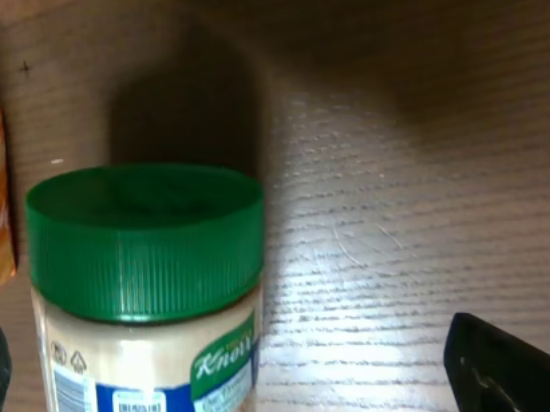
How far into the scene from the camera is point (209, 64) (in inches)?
5.54

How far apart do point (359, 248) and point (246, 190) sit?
54mm

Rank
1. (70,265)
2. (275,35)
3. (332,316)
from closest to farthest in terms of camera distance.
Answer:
1. (70,265)
2. (275,35)
3. (332,316)

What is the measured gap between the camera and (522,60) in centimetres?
13.2

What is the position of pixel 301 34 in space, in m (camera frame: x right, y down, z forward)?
(0.008, -0.053, 0.135)

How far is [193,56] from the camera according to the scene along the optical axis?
5.52 inches

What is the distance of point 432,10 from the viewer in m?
0.130

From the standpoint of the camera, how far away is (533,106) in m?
0.136

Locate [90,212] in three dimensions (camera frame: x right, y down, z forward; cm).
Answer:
(-4.4, 0.1, 9.8)

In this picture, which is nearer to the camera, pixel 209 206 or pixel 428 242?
pixel 209 206

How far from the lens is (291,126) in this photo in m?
0.144

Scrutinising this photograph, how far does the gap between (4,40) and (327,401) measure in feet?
0.601

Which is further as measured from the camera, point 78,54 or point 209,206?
point 78,54

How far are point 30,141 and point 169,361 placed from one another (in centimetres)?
10.8

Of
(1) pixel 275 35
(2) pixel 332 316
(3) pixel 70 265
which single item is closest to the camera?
(3) pixel 70 265

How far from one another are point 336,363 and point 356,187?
69 mm

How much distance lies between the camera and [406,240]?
0.497 ft

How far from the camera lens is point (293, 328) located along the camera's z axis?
16.7 centimetres

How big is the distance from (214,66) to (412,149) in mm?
69

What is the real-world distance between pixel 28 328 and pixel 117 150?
97 mm

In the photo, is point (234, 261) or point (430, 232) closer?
point (234, 261)

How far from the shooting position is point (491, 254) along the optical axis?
150 millimetres

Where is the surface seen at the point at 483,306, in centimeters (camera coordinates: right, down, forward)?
(6.9, 3.4, 15.6)
